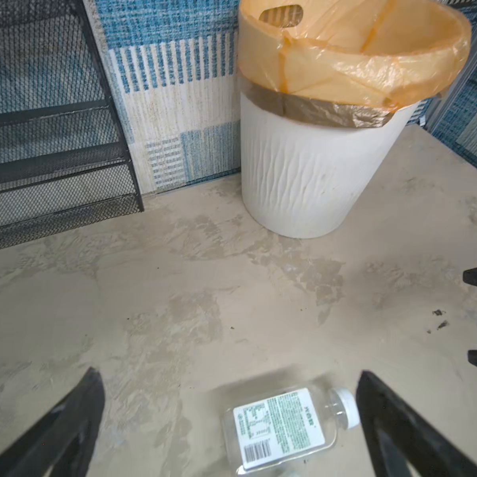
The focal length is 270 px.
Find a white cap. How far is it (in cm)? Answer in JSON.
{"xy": [344, 393], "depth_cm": 31.8}
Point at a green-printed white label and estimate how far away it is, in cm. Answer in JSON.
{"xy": [277, 423], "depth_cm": 30.0}
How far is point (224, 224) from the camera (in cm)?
51.3
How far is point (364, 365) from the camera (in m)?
0.373
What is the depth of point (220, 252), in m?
0.478
